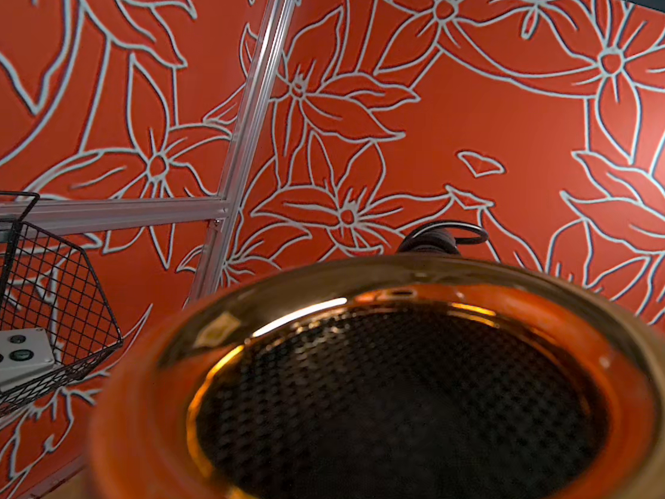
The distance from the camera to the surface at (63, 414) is 0.687 m.
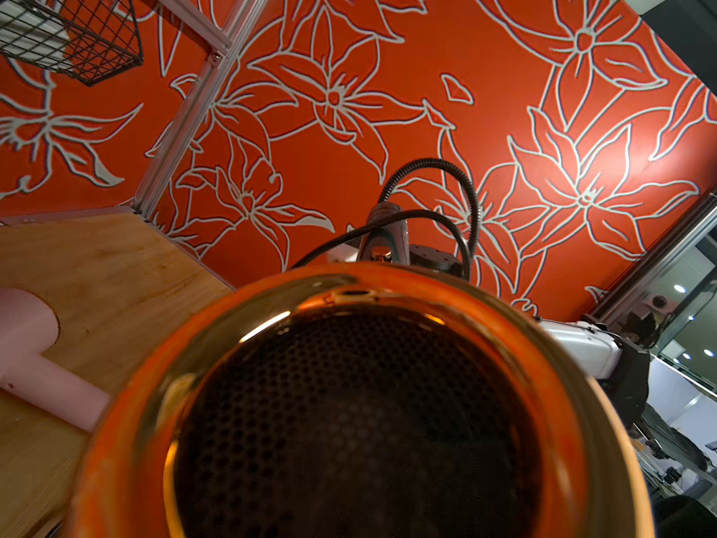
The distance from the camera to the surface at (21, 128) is 0.411 m.
